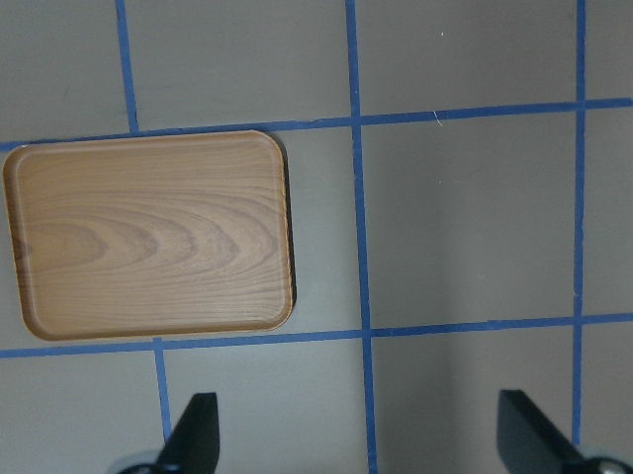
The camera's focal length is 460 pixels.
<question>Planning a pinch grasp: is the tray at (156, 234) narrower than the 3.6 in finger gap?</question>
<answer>No.</answer>
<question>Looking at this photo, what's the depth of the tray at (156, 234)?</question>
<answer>Around 0.511 m.</answer>
